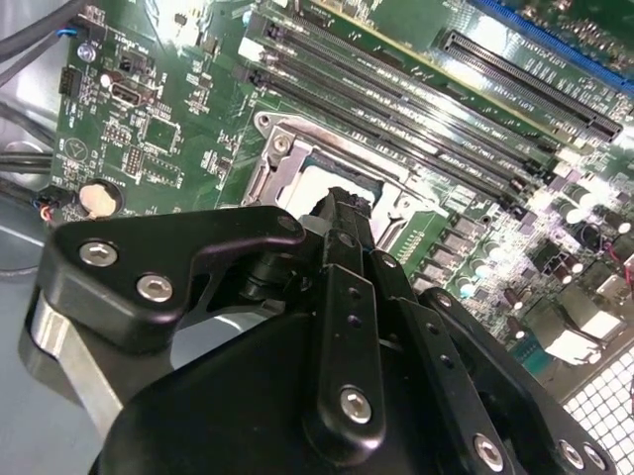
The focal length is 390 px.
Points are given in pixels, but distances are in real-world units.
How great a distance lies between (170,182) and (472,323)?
0.166m

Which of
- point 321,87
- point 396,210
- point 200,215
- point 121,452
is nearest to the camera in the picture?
point 121,452

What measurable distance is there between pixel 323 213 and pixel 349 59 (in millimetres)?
75

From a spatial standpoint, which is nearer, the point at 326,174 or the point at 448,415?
the point at 448,415

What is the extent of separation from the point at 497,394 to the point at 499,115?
0.438ft

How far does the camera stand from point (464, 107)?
180 mm

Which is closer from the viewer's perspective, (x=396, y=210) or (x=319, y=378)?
(x=319, y=378)

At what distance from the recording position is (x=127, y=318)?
2.51 inches

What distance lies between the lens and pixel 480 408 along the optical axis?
0.243 feet

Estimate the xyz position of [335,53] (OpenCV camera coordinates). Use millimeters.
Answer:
(9, -80, 173)

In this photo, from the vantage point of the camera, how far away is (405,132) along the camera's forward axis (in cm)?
18.7

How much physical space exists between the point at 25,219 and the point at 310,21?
20.2 centimetres

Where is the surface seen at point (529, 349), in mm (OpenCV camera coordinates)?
(131, 70, 238)

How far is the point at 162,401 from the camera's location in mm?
56

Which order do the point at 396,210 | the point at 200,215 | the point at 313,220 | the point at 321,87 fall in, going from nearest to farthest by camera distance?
the point at 200,215, the point at 313,220, the point at 321,87, the point at 396,210

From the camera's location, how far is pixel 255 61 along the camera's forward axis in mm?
166

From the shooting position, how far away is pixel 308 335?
0.081 meters

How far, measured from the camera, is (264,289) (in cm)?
10.8

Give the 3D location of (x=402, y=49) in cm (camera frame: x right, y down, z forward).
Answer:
(3.9, -8.2, 17.2)

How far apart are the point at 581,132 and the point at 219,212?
0.567 feet

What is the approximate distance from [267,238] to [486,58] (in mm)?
129

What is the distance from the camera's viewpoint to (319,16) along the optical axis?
0.546ft
